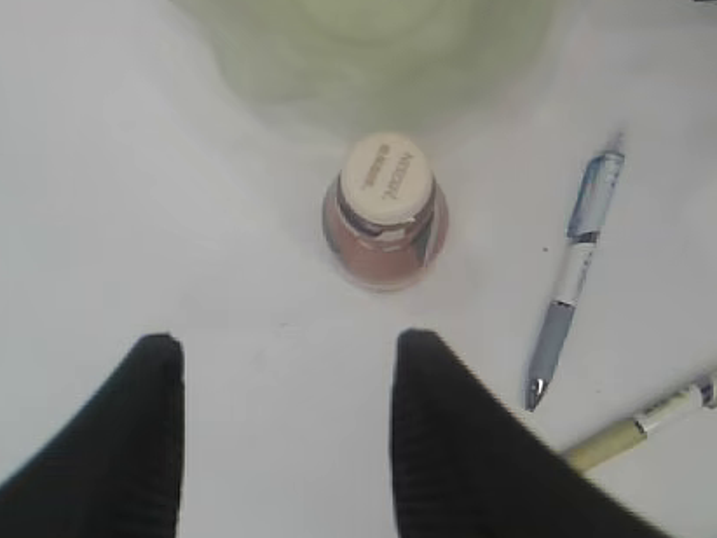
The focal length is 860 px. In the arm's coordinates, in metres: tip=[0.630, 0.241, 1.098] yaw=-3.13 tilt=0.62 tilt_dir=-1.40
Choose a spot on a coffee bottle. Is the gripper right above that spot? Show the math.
Coffee bottle: pixel (388, 213)
Spot straight below the gripper: (348, 384)
Gap right in the image ~ 0.019 m
Gap up in the image ~ 0.059 m
Image right, in the arm's axes = (cos(yaw), sin(yaw)) = (cos(-3.13), sin(-3.13)) = (-1.000, -0.012)
Image up, in the arm's axes = (-sin(yaw), cos(yaw)) = (0.012, -1.000)
Move = gap right * image right + gap up * image up = 0.019 * (-1.000, -0.012) + 0.059 * (0.012, -1.000) = (-0.018, -0.059) m
Target = tip + move = (0.630, 0.241) + (-0.018, -0.059) = (0.612, 0.182) m
Distance to move = sqrt((-0.018)**2 + (-0.059)**2) = 0.062 m
Lined up (within 0.02 m)? 0.062 >= 0.02, so no
